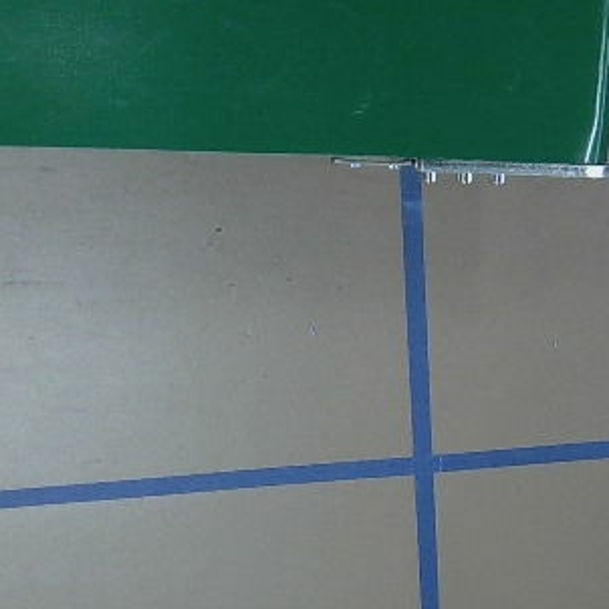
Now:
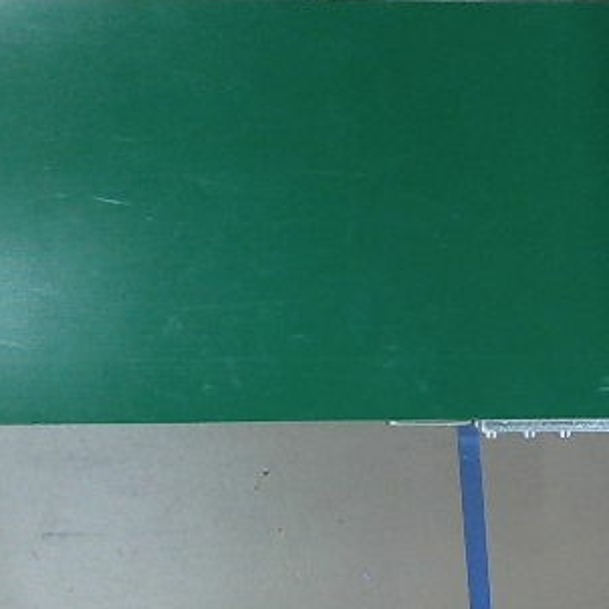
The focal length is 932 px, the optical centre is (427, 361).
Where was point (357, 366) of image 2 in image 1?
[306, 101]
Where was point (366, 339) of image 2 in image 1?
[314, 75]
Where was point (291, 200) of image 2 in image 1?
out of view
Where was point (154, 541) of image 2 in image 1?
[111, 292]
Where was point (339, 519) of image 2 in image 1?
[288, 277]
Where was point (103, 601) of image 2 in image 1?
[64, 349]
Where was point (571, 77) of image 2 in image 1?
out of view
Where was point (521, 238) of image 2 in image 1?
out of view
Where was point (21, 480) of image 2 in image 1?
out of view
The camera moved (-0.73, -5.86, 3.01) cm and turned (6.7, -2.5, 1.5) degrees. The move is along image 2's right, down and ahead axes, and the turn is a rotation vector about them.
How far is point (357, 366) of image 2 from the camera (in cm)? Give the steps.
Same point in image 1: (306, 101)
Lens distortion: small
Without the rotation = (306, 101) rotated by (-6.7, 2.5, -1.5) degrees = (345, 219)
Parallax in y = 219 − 366 = -147 px
Pixels from centre = 219 − 361 = -142 px
Depth = (focal length × move down − pixels from centre × move ahead) / parallax = (932 × (-5.86) − (-142) × 3.01) / (-147) = (-5461.52 − (-427.42)) / (-147) = -5034.1 / (-147) = 34.2 cm
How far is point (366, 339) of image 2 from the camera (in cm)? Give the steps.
Same point in image 1: (314, 75)
Lens distortion: small
Without the rotation = (314, 75) rotated by (-6.7, 2.5, -1.5) degrees = (352, 194)
Parallax in y = 194 − 339 = -145 px
Pixels from centre = 194 − 361 = -167 px
Depth = (focal length × move down − pixels from centre × move ahead) / parallax = (932 × (-5.86) − (-167) × 3.01) / (-145) = (-5461.52 − (-502.67)) / (-145) = -4958.85 / (-145) = 34.2 cm
